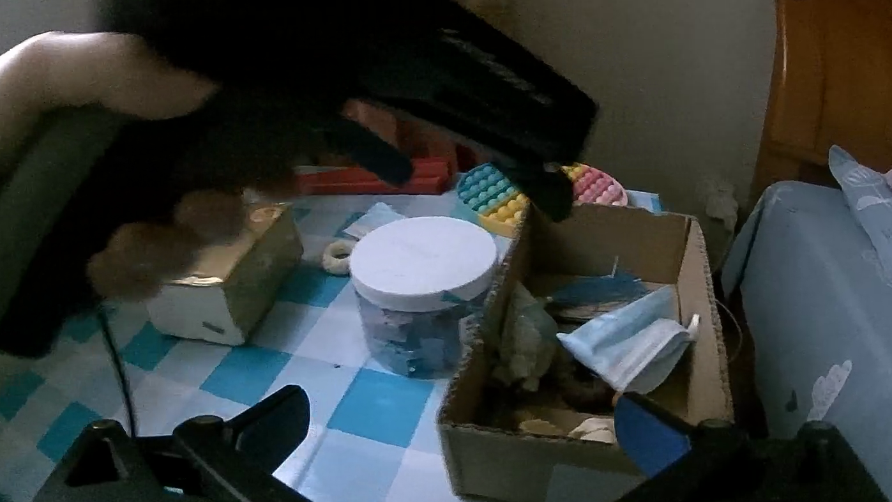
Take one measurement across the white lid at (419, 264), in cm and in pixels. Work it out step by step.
Actual span ~ 9.1 cm
Edges: (350, 264), (495, 264)
Span in pixels = 495 - 350 = 145 px
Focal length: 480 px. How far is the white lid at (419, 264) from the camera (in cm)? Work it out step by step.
Depth = focal length * actual span / span in pixels = 480 * 9.1 / 145 = 30.1 cm
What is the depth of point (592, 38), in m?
1.015
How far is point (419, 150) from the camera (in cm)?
73.7
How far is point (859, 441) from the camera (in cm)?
43.0
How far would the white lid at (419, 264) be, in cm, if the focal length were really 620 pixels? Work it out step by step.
Depth = focal length * actual span / span in pixels = 620 * 9.1 / 145 = 38.9 cm
